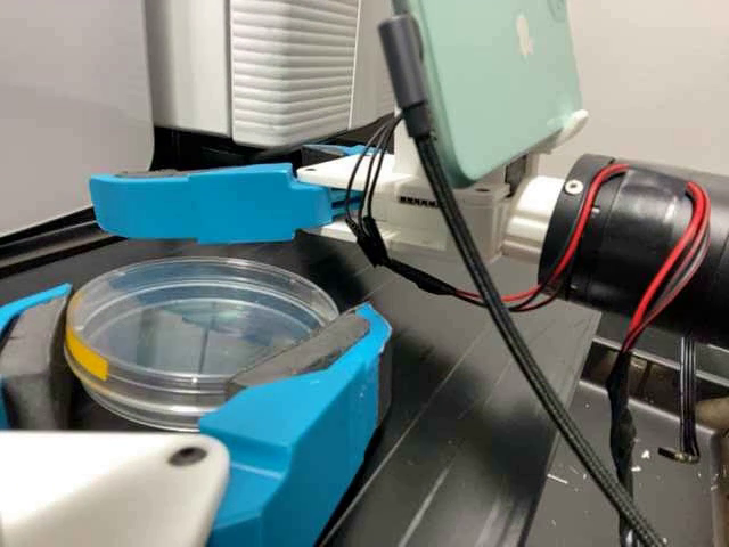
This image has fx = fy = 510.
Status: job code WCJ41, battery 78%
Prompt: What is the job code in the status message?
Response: The job code is WCJ41.

Prompt: Need the closer of pixel column 88, row 17 and the table at pixel column 450, row 423 to the camera.
Response: The table at pixel column 450, row 423.

Prompt: please estimate depth for pixel column 666, row 17
In m, please.
Response: 0.508 m.

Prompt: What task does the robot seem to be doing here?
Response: Gripping a clear petri dish

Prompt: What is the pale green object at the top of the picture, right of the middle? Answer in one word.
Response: Phone

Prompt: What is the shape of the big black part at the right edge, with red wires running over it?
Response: A cylinder

